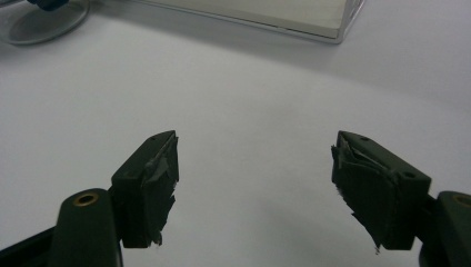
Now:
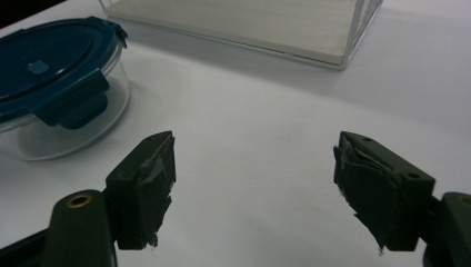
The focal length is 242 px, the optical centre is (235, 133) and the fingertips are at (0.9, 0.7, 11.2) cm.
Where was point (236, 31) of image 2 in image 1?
[225, 4]
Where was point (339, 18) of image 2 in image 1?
out of view
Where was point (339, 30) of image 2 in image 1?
[335, 1]
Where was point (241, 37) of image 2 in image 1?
[231, 10]
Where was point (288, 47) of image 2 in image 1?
[280, 20]
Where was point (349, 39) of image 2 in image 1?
[346, 10]
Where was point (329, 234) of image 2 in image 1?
[325, 218]
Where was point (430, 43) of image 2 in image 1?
[433, 13]
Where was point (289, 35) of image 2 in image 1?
[282, 6]
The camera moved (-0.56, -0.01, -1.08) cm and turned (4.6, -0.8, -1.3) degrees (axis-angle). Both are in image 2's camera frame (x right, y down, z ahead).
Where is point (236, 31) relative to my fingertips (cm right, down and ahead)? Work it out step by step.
Same point in image 1: (225, 4)
Lens distortion: small
Corrected for the turn = (225, 4) rotated by (-4.6, 0.8, 1.3) degrees = (231, 28)
Disparity in x = 231 - 236 = -5 px, too small to triangulate
Estimated depth ~ 29.2 cm
Right of the camera = (x - centre x) * depth / focal length = (236 - 235) * 29.2 / 242 = 0.1 cm
Down from the camera = (y - centre y) * depth / focal length = (31 - 133) * 29.2 / 242 = -12.3 cm
Offset = (right, down, depth) - fingertips = (0.1, -12.3, 29.2) - (0.9, 0.7, 11.2) = (-0.8, -13.0, 18.0) cm
Between the fingers? no
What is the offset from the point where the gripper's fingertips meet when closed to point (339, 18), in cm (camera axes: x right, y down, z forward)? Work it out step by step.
Same point in image 1: out of view, so can't triangulate
Estimated depth ~ 28.5 cm
Right of the camera ~ 12.4 cm
Down from the camera ~ -13.6 cm
Offset = (right, down, depth) - fingertips = (12.4, -13.6, 28.5) - (0.9, 0.7, 11.2) = (11.5, -14.3, 17.3) cm
Between the fingers? no
